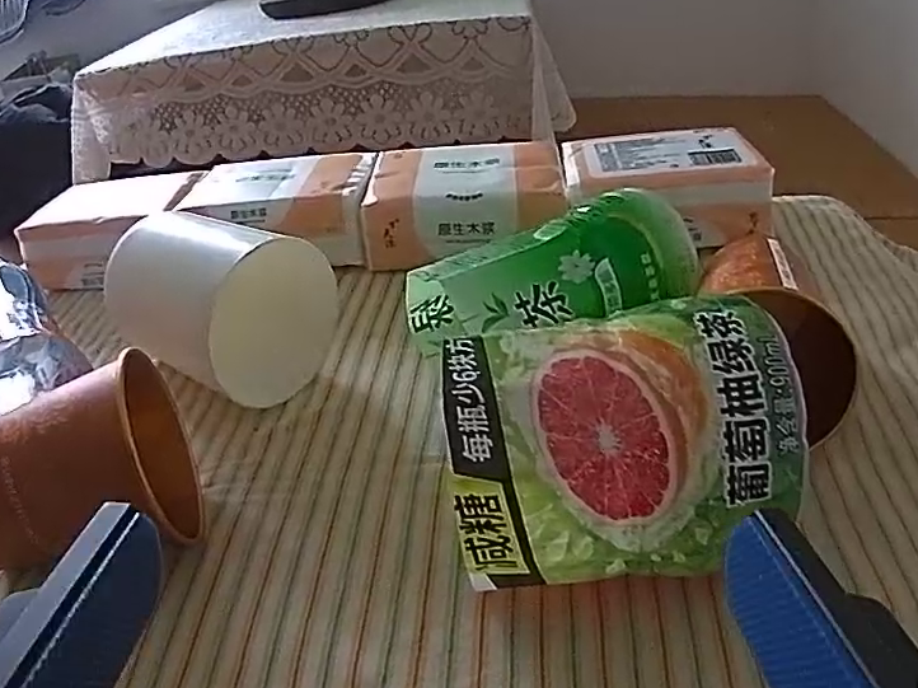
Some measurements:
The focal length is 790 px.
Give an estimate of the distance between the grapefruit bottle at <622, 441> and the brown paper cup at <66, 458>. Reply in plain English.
17.4 cm or so.
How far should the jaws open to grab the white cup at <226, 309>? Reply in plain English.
I'd say 7.0 cm.
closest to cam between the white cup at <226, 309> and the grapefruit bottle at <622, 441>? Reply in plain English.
The grapefruit bottle is closest.
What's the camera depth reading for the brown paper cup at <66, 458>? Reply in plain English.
About 23.3 cm.
